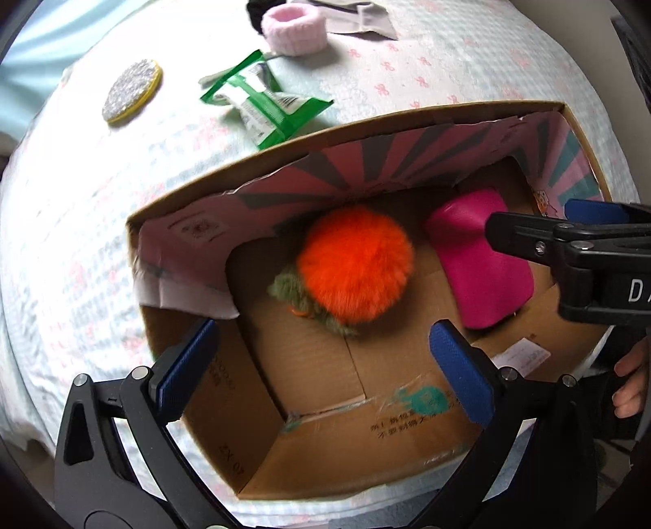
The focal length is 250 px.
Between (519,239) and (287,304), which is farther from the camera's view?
(287,304)

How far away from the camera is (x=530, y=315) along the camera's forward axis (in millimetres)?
149

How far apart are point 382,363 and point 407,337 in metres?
0.027

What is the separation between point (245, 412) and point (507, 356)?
0.176 metres

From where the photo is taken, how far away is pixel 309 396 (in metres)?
0.174

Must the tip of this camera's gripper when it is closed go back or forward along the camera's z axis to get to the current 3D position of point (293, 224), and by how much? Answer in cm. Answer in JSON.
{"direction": "forward", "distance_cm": 4.4}

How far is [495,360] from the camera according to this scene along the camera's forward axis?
0.128 metres

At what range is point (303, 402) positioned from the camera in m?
0.174

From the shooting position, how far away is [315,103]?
0.176m

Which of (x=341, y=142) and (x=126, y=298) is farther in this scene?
(x=126, y=298)

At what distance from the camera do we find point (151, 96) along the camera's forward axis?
20.9cm

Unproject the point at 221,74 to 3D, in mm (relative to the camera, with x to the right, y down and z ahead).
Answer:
(-113, -190, 205)

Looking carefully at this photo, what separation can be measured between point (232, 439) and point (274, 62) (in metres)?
0.324

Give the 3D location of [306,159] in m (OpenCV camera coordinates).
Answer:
(-0.009, -0.042, 0.112)

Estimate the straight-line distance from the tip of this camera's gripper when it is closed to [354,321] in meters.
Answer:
0.022

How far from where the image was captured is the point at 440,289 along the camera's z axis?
179 millimetres

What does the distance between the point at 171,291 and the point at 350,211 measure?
11.2cm

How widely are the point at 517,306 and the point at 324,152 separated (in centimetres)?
16.1

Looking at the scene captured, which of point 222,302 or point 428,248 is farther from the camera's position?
point 428,248

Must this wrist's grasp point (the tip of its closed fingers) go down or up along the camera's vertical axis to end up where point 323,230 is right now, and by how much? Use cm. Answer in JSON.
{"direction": "up", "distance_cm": 4.7}

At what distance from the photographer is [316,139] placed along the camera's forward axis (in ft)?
0.334

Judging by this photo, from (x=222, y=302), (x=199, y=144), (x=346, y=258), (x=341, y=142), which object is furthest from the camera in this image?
(x=199, y=144)

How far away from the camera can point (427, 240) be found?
182mm

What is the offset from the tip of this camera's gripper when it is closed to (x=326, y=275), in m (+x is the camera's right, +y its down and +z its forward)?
(0.001, -0.021, 0.005)

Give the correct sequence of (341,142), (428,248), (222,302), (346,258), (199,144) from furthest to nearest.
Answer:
(199,144) > (428,248) > (222,302) > (346,258) > (341,142)

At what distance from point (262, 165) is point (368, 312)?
0.095m

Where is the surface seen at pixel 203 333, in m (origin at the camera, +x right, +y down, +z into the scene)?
(-0.051, 0.035, 0.092)
